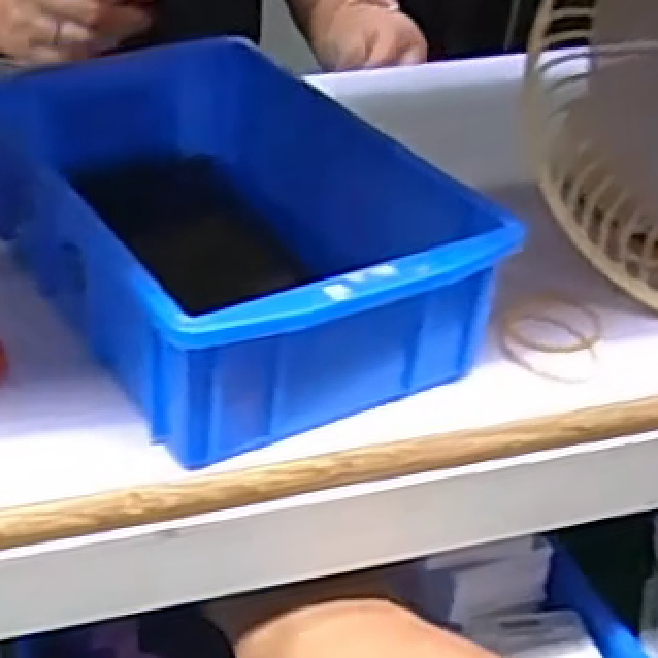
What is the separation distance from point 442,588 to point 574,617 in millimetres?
68

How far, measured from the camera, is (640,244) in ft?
1.64

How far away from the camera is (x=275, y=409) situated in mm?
378

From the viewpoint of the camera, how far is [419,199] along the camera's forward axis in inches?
16.92

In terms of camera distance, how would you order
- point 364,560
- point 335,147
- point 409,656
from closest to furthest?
point 409,656 < point 335,147 < point 364,560

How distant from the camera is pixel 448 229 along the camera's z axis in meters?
0.42

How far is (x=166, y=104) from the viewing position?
50.1cm

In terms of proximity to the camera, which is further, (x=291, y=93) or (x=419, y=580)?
(x=419, y=580)

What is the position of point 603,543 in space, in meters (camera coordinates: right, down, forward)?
(0.135, 0.107, 0.602)

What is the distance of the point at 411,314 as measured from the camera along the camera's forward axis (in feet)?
1.28

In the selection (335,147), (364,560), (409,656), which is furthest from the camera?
(364,560)

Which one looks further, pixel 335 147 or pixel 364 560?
pixel 364 560

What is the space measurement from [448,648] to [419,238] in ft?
0.49

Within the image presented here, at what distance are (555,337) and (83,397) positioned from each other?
0.594 ft

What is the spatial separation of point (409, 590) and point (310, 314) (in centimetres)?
24.4

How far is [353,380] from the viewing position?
39.7cm

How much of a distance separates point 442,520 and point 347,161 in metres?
0.18

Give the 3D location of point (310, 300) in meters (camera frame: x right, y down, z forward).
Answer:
(-0.006, -0.009, 0.350)

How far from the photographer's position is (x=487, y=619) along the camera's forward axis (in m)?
0.58

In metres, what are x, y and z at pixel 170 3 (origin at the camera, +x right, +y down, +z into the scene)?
(-0.142, -0.290, 1.022)

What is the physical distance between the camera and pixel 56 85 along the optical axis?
47.7cm

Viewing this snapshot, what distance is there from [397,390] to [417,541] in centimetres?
15.9
